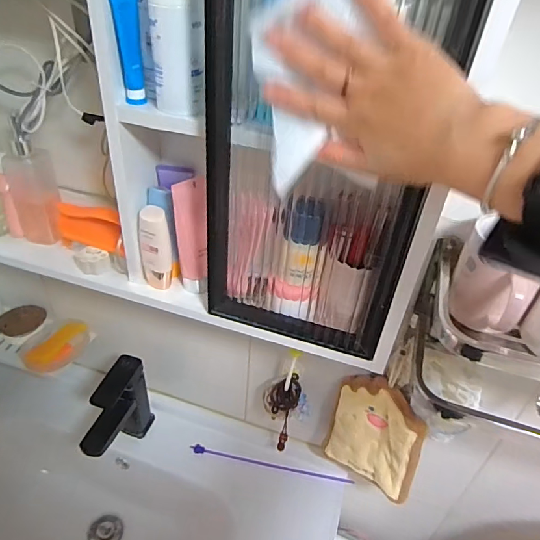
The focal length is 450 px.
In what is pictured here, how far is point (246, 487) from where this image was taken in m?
0.774

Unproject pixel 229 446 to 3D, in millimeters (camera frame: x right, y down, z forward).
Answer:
(-74, 321, 804)

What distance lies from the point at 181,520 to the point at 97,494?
0.158 meters

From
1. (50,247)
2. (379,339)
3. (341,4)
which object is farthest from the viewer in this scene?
(50,247)

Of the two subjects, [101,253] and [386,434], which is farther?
[386,434]

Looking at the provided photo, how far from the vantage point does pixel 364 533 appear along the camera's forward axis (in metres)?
0.919

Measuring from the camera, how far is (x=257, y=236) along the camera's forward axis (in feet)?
1.545

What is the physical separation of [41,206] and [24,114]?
124mm

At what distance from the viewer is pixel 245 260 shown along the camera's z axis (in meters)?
0.491

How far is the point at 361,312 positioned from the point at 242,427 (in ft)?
1.455

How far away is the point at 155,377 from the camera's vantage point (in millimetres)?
984

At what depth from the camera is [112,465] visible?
79.0 cm

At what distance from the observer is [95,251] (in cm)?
58.5

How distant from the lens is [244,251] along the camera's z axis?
48.5cm

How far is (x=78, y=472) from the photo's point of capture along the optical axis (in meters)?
0.777

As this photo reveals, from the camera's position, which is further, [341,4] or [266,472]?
[266,472]

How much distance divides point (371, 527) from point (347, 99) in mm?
889

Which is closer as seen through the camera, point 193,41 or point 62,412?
point 193,41

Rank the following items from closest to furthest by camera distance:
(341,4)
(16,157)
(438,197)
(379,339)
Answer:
1. (341,4)
2. (438,197)
3. (379,339)
4. (16,157)

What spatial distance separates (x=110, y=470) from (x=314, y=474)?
1.201 ft

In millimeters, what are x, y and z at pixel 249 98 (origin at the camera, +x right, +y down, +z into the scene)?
(-18, -148, 394)

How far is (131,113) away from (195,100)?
0.244ft

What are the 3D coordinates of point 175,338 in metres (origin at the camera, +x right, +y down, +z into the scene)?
(-0.212, 0.155, 0.995)
